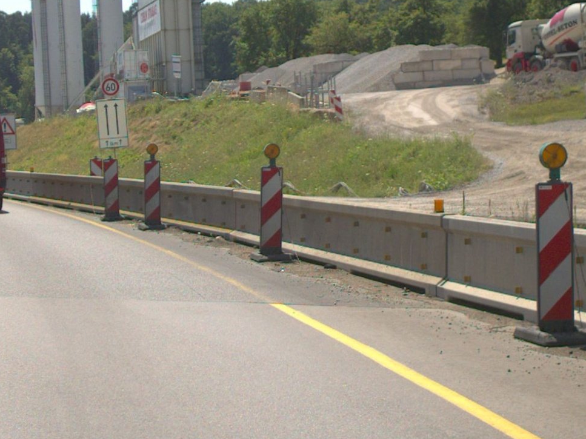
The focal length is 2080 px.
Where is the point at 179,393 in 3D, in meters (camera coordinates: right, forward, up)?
(-0.71, 13.05, -1.09)

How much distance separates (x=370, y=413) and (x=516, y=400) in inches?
40.1

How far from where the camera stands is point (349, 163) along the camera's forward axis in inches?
2702

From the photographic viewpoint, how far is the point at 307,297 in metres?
20.8

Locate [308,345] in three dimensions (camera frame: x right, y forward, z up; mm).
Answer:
(115, 15971, -961)

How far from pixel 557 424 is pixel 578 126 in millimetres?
60926

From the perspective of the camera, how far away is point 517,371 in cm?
1408

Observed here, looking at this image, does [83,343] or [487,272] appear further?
[487,272]

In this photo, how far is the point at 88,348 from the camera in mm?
15824

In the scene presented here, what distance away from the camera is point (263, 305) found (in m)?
19.7

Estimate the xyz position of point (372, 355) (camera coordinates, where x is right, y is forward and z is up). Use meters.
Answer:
(0.57, 15.03, -0.97)

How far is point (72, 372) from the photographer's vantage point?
14266mm

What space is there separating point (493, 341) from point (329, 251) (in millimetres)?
9739

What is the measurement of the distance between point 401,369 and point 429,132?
61017mm

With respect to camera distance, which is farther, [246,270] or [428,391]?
[246,270]

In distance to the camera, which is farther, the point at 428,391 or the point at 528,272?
the point at 528,272

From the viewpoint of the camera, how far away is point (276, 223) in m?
26.2

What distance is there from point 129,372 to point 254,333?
2761mm

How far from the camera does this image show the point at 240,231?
32296 mm

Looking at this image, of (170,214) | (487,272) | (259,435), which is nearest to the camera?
(259,435)

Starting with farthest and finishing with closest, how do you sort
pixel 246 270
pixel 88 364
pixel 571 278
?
pixel 246 270 > pixel 571 278 > pixel 88 364

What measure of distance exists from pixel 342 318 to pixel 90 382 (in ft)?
16.6

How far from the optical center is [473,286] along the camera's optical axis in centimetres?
1952
